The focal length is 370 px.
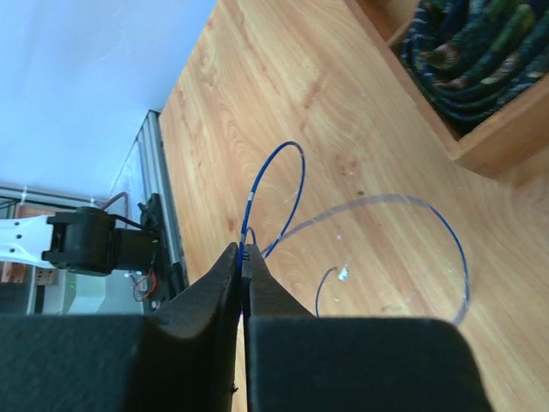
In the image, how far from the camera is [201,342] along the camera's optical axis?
0.046 m

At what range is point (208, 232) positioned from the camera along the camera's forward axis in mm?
459

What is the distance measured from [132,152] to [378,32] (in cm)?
65.1

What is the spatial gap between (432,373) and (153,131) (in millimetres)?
719

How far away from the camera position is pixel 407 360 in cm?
3.2

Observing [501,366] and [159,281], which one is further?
[159,281]

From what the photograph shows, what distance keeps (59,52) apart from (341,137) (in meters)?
0.544

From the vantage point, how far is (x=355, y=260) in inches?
10.92

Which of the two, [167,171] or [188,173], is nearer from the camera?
[188,173]

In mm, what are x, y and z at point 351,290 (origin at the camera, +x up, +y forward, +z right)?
(-62, 276, 57)

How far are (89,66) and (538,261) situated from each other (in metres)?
0.691

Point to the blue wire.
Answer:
(251, 196)

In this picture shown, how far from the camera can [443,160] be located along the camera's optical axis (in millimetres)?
236

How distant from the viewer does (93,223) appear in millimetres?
479

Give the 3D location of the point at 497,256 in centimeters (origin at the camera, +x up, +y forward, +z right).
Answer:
(-2.7, 20.4, 12.0)

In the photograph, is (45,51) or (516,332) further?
(45,51)

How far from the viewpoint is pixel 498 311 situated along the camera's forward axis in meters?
0.198

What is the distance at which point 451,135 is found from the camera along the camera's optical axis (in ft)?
0.607
